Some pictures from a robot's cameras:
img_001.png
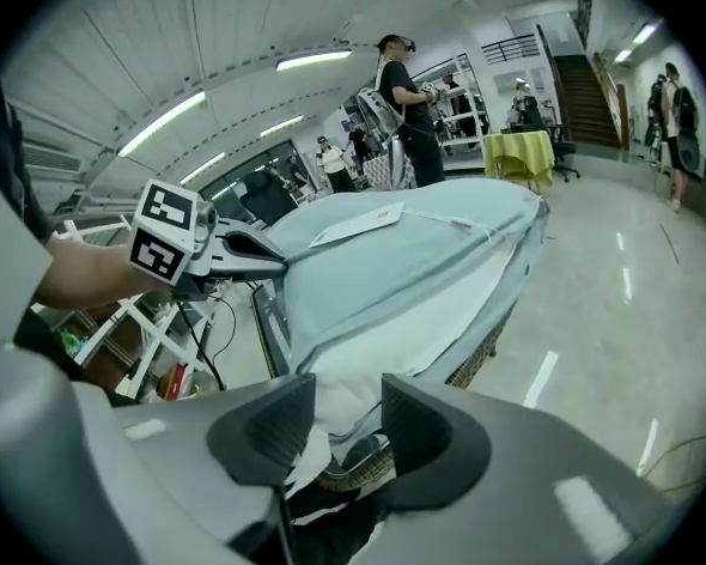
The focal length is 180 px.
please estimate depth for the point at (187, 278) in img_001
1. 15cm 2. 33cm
1
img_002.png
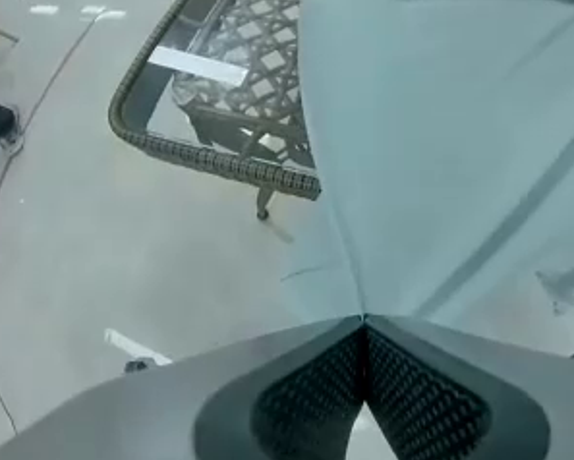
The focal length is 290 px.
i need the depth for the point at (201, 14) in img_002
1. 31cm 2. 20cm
1
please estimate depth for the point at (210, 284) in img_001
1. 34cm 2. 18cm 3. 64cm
2
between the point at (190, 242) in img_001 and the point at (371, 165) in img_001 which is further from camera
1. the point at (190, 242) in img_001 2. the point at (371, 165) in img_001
2
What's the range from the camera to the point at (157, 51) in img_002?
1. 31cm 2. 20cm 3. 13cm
1
